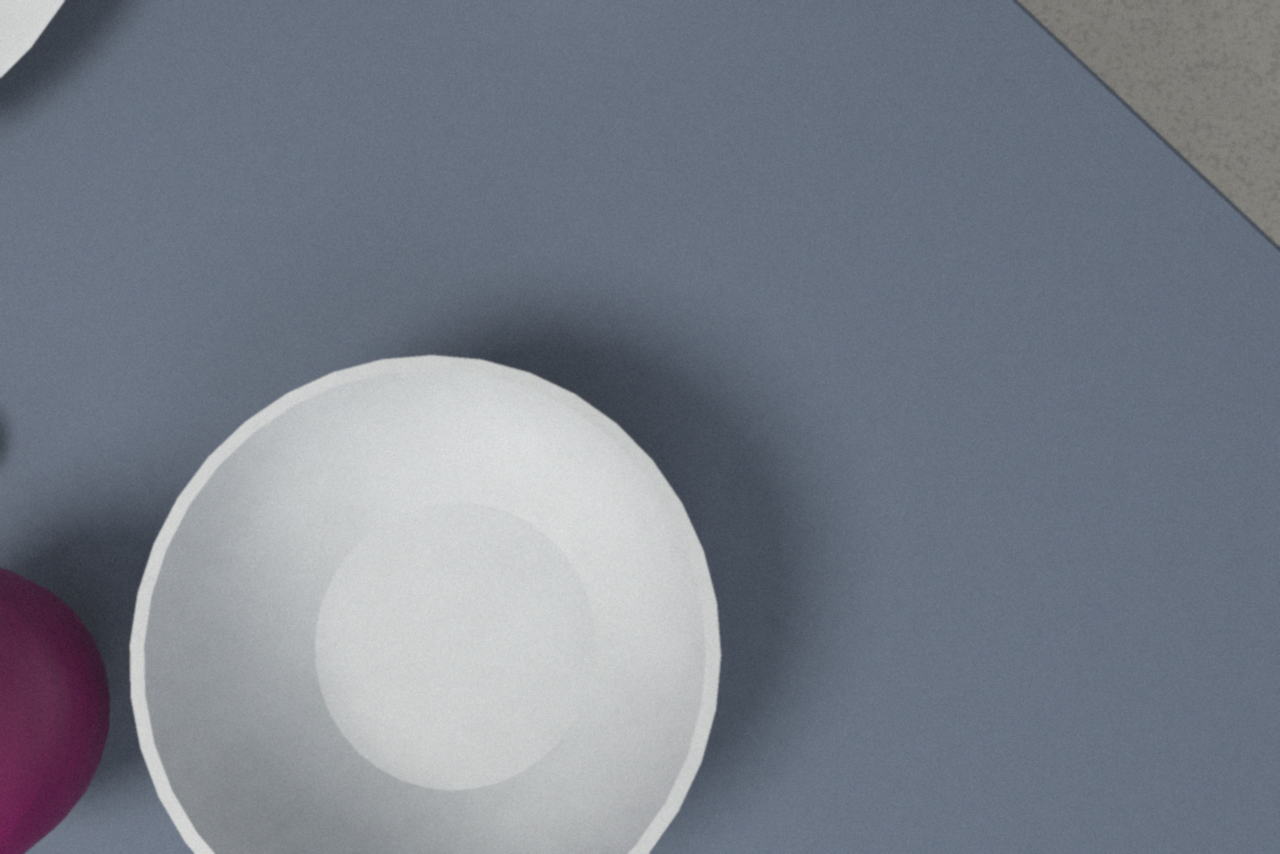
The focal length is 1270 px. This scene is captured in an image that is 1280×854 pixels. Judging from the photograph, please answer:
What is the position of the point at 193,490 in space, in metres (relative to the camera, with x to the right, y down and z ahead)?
(-0.094, 0.013, 0.269)

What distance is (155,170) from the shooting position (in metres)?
0.318

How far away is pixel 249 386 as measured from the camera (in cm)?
30.9

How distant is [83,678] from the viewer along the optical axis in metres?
0.266

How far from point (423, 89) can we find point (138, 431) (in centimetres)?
10.9

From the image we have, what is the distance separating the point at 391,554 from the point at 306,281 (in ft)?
0.233

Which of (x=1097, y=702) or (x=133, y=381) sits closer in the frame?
(x=1097, y=702)

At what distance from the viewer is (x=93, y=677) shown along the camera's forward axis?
0.270 metres

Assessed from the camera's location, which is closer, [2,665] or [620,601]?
[2,665]

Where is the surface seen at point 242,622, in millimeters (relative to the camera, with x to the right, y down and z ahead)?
(-90, 44, 287)

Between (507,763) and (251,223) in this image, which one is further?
(251,223)

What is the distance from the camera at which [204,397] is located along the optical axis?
310mm

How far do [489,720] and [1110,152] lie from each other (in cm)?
19.8

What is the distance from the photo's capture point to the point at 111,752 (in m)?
0.300

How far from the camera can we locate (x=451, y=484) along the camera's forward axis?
0.972ft

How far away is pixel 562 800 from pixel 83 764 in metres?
0.101

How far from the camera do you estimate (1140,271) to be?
0.299 metres
